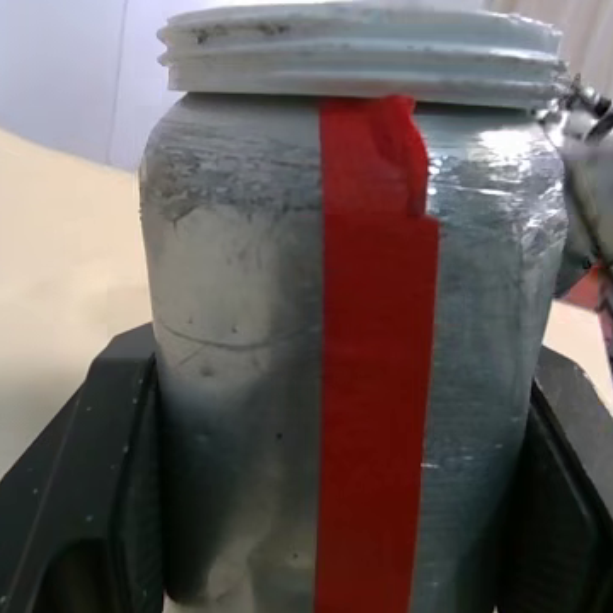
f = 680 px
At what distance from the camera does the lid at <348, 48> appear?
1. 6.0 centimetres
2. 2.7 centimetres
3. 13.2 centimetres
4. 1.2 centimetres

1. 6.0 centimetres

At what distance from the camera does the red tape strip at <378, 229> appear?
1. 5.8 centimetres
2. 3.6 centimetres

1. 5.8 centimetres

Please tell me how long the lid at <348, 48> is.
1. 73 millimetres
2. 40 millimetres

2. 40 millimetres

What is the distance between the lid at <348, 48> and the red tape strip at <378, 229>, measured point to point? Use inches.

0.7 inches

